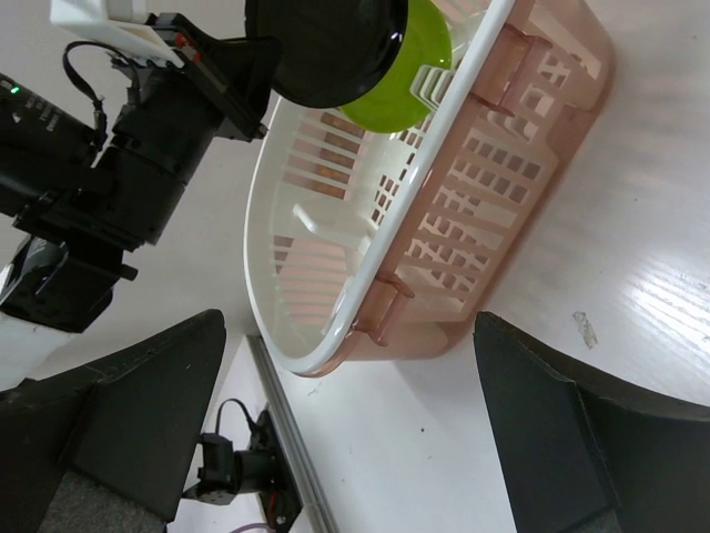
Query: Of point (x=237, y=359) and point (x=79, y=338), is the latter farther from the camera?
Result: No
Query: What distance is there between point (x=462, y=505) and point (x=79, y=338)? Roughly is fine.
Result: Approximately 27 inches
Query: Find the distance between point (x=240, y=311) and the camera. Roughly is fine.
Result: Approximately 34 inches
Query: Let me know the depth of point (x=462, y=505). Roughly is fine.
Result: Approximately 16 inches
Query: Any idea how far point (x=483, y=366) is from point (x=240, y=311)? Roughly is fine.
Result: Approximately 31 inches
